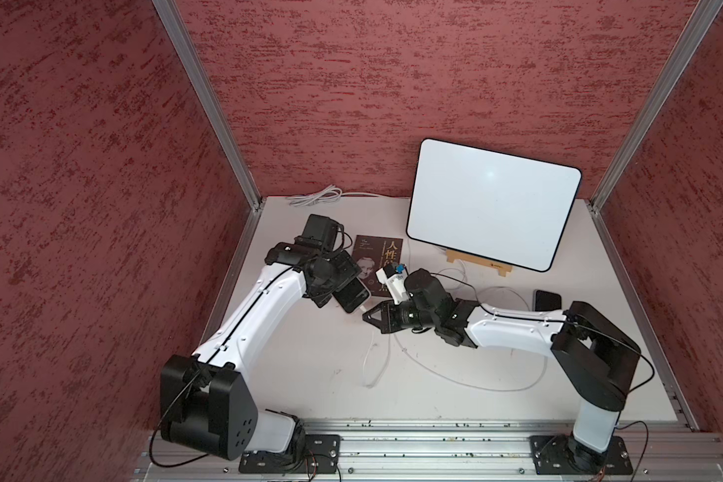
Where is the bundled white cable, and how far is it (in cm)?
(328, 194), 121.8 cm
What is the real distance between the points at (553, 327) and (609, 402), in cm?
11.4
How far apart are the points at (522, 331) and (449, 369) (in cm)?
38.5
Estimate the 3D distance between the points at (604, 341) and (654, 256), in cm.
62.2
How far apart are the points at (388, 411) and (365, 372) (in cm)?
10.4
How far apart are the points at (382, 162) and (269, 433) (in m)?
0.809
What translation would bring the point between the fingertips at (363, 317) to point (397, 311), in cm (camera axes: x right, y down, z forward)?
8.0, -3.1, -7.2
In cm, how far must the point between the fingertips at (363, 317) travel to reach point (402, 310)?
12.1
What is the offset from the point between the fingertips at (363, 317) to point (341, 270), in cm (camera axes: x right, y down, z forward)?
-3.8, -11.5, -6.8
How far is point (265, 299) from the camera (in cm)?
50.7
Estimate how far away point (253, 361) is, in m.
0.470
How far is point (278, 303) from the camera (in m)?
0.514
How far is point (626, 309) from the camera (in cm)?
98.9
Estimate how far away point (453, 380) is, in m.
0.856
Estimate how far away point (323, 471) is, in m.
0.727
